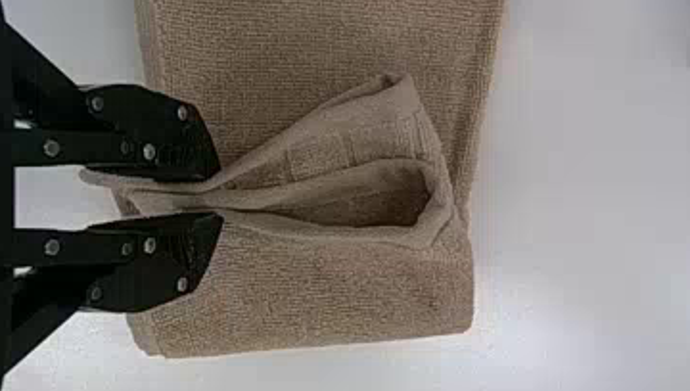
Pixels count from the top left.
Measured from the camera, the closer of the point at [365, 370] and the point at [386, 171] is the point at [386, 171].
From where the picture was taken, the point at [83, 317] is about 24.4 centimetres away.
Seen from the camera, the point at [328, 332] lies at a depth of 22.4 centimetres.
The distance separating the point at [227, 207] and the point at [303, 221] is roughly 3.9 centimetres.
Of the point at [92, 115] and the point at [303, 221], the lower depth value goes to the point at [92, 115].
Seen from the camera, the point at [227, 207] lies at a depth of 20.9 centimetres.
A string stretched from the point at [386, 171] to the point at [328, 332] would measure 9.2 centimetres.
